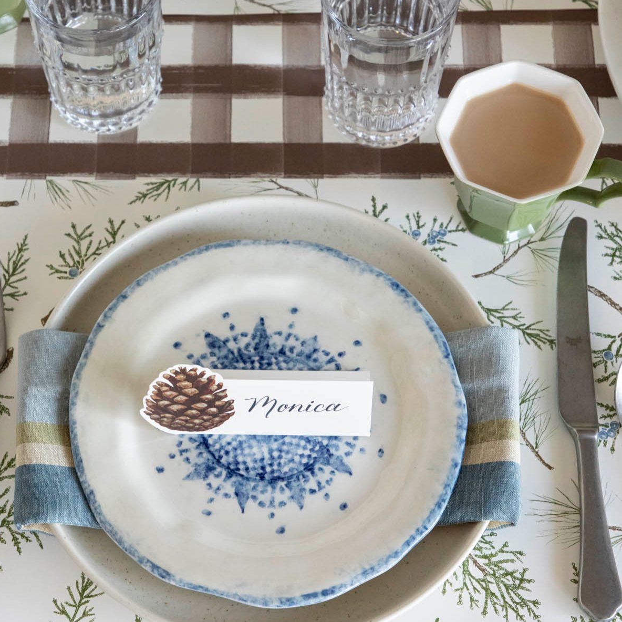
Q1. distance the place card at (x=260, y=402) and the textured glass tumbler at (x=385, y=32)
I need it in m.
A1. 0.274 m

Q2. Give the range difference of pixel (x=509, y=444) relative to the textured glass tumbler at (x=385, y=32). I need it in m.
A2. -0.138 m

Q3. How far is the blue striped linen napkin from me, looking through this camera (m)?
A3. 0.672 m

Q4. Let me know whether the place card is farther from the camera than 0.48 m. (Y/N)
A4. Y

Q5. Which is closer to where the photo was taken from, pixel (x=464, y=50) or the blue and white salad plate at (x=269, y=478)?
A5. the blue and white salad plate at (x=269, y=478)

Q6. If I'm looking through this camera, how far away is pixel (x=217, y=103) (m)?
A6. 0.817 m

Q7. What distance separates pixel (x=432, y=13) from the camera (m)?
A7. 0.794 m

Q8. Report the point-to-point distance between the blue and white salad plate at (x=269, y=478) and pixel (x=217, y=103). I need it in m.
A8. 0.260 m

